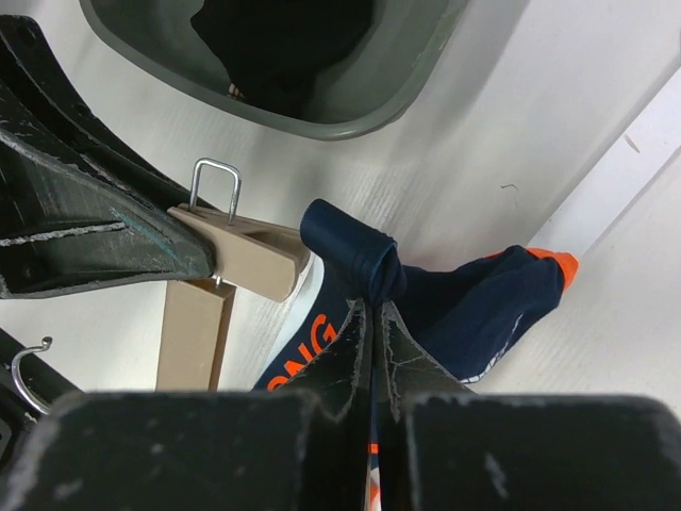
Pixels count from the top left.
checking depth order, pixel column 429, row 68 or pixel column 187, row 291 nearer the camera? pixel column 187, row 291
Which one is deeper in the image, pixel column 229, row 258 or pixel column 401, row 185? pixel column 401, row 185
how far away is pixel column 554, row 375 from the camera in this shot around 28.1 cm
Estimate the distance from the camera to pixel column 680, row 52. around 25.6 cm
Say the depth of pixel column 36, row 125. around 17.2 cm
